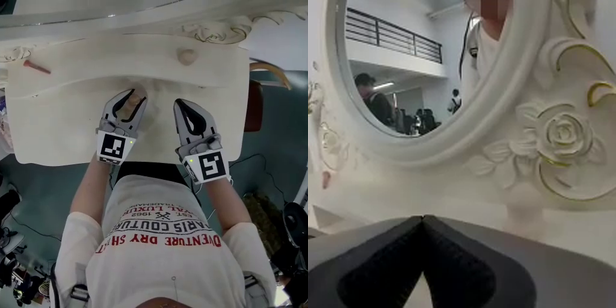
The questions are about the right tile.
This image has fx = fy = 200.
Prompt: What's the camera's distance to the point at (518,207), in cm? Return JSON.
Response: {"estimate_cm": 19.8}

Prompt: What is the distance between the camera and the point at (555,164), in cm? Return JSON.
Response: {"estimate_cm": 22.9}

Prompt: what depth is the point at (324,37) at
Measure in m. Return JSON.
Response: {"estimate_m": 0.375}

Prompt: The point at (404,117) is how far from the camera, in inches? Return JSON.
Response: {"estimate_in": 14.5}

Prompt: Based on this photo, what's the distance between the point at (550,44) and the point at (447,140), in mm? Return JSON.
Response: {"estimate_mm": 183}

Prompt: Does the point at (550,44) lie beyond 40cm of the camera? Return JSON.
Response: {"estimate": false}

